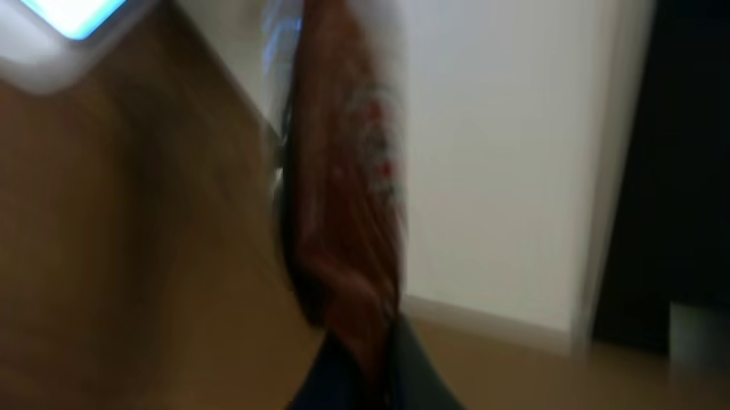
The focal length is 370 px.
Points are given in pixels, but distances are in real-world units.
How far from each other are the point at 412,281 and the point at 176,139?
36.3cm

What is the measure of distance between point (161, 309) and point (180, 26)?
0.276 m

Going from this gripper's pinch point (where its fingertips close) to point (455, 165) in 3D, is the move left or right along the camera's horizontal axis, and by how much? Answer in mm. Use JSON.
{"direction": "right", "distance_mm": 92}

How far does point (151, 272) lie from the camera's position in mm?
353

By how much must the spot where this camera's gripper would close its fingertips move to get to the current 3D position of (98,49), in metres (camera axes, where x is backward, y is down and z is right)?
(-0.140, -0.134, -0.168)

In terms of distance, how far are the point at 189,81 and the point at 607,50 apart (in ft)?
1.179

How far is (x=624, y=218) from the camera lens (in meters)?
0.365

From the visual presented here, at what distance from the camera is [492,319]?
0.552 metres

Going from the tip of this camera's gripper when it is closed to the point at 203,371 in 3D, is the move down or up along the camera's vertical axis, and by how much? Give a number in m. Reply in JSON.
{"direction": "down", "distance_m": 0.158}

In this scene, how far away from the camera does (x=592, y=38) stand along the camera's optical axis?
0.256 meters

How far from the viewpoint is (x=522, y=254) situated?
0.430 m

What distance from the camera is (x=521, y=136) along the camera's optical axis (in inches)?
12.24

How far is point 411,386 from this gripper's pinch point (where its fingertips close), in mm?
36

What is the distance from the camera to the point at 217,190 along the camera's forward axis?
40.7 cm

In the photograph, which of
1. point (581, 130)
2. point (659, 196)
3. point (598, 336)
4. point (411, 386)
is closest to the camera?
point (411, 386)

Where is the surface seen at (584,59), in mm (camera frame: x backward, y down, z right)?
(-266, -104, 162)

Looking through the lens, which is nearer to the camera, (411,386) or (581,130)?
(411,386)

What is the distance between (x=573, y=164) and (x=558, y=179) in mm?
18

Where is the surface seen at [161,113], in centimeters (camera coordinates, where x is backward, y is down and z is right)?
(-34.3, -8.4, -18.7)

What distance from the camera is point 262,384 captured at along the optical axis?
20.13 inches

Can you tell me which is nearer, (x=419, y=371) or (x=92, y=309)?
(x=419, y=371)

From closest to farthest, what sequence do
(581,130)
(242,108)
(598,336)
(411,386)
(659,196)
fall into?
(411,386) < (581,130) < (659,196) < (242,108) < (598,336)

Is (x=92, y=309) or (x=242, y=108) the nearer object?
(x=92, y=309)

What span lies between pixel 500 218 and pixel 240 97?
317 millimetres

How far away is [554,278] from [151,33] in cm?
50.2

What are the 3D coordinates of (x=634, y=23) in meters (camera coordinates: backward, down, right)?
(-0.263, -0.129, 0.196)

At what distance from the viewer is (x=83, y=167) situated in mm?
295
